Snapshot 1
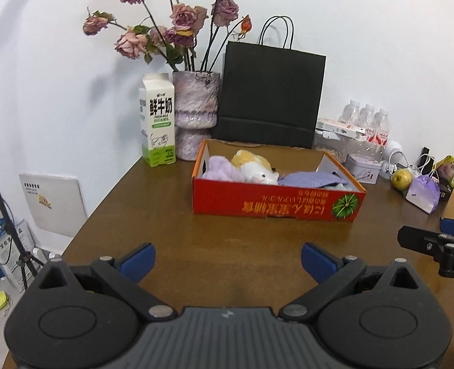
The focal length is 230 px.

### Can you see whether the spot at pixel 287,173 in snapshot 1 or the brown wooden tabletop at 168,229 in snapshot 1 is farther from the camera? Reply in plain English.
My answer is the spot at pixel 287,173 in snapshot 1.

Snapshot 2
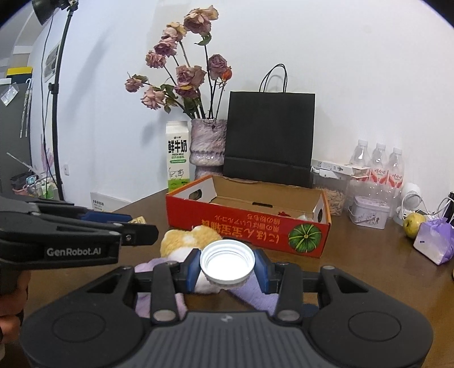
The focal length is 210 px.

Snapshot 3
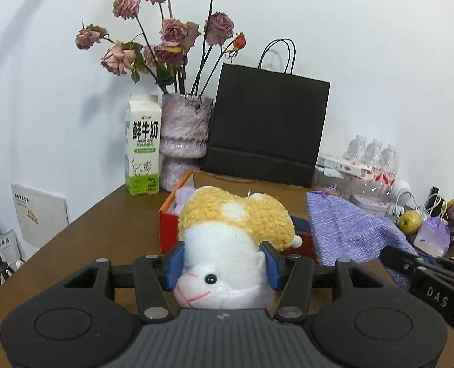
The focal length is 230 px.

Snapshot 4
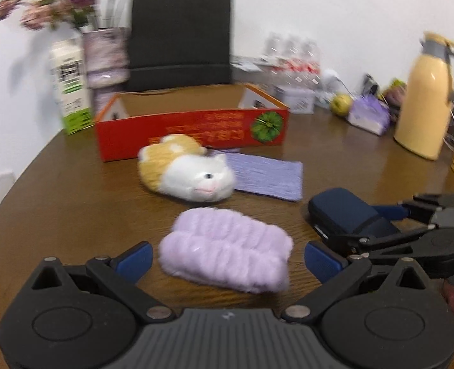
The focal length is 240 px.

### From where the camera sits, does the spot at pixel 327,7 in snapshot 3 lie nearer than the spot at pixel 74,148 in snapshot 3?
Yes

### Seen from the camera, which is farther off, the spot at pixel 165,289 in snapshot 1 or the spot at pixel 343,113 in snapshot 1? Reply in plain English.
That would be the spot at pixel 343,113 in snapshot 1.

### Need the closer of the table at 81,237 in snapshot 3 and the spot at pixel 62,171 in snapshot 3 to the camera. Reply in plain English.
The table at 81,237 in snapshot 3 is closer.

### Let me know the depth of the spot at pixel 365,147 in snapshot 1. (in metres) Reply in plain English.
I'd say 0.626 meters.

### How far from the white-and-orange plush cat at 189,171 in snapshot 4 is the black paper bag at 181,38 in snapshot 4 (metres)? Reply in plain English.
I'd say 0.404 meters.

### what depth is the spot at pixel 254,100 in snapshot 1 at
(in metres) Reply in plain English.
The camera is 0.536 meters from the spot at pixel 254,100 in snapshot 1.

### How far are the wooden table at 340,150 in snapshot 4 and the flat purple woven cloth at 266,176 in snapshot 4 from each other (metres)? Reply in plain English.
Looks like 0.196 meters.

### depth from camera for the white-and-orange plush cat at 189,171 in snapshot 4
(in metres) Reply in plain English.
0.246 meters from the camera.

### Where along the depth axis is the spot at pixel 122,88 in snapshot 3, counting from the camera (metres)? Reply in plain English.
Roughly 0.588 meters from the viewpoint.

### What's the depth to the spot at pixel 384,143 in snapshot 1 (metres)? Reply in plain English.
0.613 meters or so.

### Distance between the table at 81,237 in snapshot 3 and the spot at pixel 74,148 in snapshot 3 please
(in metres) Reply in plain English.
About 0.495 meters apart.

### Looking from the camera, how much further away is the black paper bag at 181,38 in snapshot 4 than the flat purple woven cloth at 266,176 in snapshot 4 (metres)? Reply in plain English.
It's 0.154 meters deeper.

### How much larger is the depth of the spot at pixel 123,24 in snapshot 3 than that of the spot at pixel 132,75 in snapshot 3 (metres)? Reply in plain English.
Around 0.108 meters deeper.

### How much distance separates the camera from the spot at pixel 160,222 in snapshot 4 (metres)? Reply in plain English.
The depth is 0.245 meters.

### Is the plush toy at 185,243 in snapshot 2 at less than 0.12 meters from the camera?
No

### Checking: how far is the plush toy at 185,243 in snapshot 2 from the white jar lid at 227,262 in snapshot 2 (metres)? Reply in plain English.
About 0.170 meters, straight-line.

